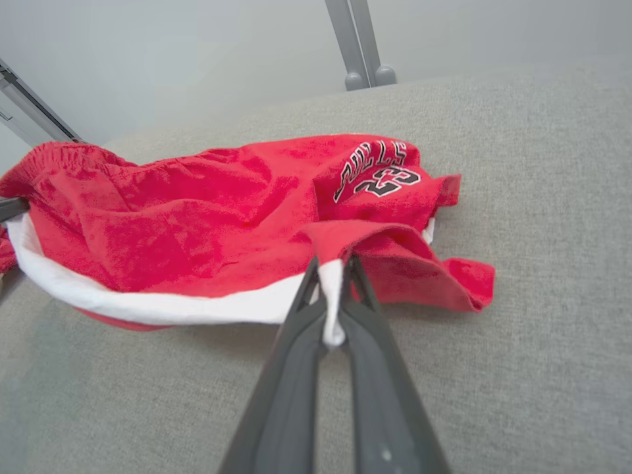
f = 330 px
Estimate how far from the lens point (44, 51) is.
882 millimeters
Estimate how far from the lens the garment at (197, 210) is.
229 millimeters
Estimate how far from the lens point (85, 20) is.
771 millimeters
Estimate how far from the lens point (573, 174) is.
204 millimeters
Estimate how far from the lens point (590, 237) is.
176 millimeters
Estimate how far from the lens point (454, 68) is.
618 millimeters
